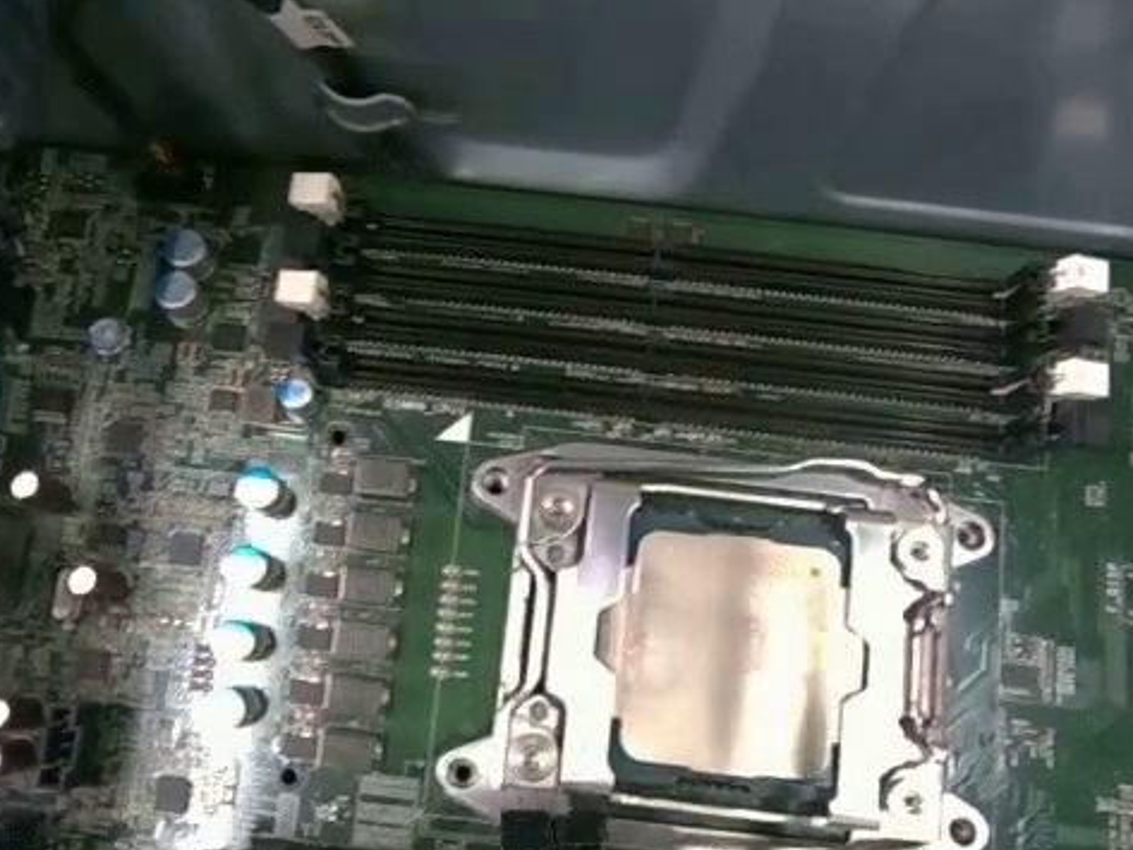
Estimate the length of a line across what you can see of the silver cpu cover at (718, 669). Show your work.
True size ≈ 7.1 cm
Edges: (709, 838), (730, 462)
Apparent size = √((730 − 709)² + (838 − 462)²) = 377 px
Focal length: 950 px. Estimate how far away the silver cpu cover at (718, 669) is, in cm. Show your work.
Depth = focal length × true size ÷ apparent size = 950 × 7.1 ÷ 377 = 17.9 cm
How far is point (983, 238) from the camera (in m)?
0.196
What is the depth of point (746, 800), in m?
0.174
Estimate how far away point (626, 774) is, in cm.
17.6
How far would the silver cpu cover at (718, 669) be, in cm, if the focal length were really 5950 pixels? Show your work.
Depth = focal length × true size ÷ apparent size = 5950 × 7.1 ÷ 377 = 112.1 cm
